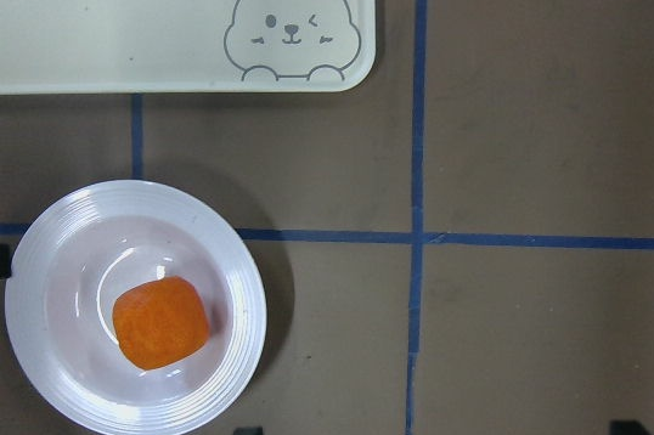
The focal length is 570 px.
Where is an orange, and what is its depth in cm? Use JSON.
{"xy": [161, 321], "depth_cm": 43.8}
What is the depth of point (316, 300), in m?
0.501
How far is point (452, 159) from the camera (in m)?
0.484
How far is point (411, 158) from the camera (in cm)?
48.5
